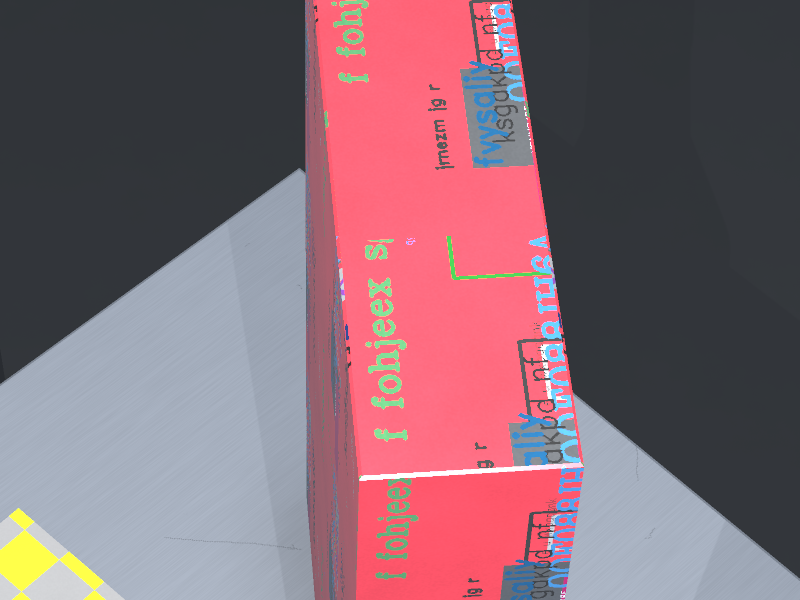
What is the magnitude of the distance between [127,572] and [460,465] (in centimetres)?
35.7

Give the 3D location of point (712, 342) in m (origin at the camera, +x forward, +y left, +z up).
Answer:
(2.092, -0.244, -0.033)

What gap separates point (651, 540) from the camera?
3.226 ft

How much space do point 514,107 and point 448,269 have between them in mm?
57

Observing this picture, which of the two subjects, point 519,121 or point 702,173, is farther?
point 702,173

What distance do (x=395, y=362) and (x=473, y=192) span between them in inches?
2.26

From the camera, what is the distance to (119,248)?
2.132m

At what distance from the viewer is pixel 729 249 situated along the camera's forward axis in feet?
7.046

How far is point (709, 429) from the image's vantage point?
6.700ft

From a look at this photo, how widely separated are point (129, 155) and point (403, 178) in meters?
1.520

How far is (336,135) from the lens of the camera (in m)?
0.697

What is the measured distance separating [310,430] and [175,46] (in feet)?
4.531

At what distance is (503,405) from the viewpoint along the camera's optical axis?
0.647 metres

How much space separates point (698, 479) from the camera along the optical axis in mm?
2015

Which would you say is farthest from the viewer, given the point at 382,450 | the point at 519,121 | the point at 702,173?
the point at 702,173

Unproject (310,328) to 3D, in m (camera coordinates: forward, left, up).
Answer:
(0.868, 0.029, -0.009)

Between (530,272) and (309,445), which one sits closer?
(530,272)

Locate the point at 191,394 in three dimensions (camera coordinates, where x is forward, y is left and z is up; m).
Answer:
(1.017, 0.079, -0.036)

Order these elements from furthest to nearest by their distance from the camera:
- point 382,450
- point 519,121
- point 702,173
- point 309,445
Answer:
point 702,173 > point 309,445 > point 519,121 > point 382,450

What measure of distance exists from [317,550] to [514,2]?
143.8 cm

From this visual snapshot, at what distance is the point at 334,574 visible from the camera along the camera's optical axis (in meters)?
0.793

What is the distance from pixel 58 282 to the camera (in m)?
2.110

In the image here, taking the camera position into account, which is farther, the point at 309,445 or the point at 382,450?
the point at 309,445
